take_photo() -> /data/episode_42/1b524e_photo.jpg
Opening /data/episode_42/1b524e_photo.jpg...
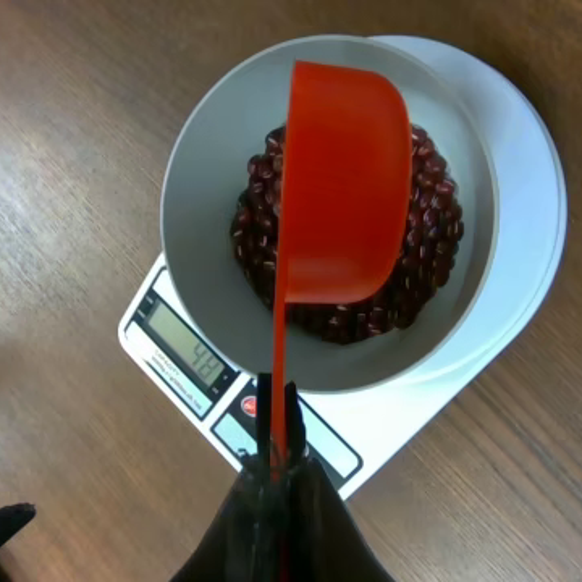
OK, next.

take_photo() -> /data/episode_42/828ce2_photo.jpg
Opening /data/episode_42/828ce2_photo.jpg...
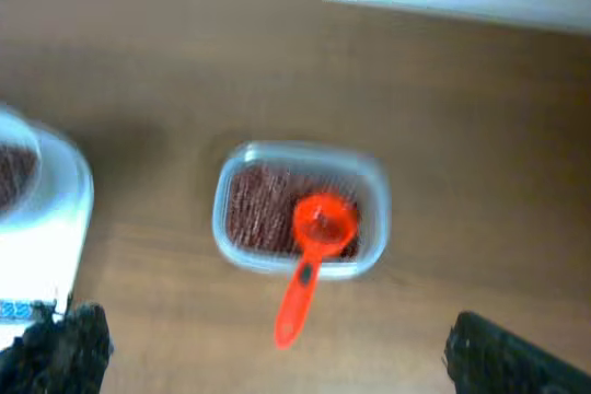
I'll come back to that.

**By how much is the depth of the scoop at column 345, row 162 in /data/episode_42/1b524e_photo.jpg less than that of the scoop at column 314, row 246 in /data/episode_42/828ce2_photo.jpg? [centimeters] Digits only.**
24.9

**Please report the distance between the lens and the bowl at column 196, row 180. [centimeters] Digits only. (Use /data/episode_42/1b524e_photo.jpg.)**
20.8

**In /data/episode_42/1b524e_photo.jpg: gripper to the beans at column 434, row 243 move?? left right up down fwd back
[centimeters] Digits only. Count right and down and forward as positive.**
[5.3, -0.5, 11.6]

